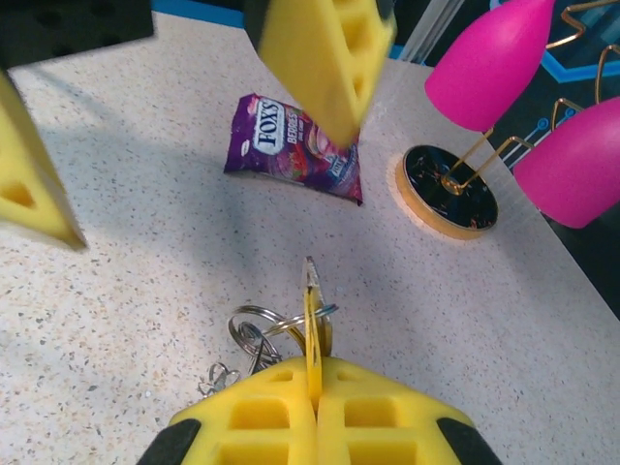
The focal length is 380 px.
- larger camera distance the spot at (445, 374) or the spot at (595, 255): the spot at (595, 255)
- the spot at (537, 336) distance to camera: 44.6 centimeters
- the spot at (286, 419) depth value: 7.0 centimeters
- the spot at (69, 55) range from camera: 12.9 centimeters
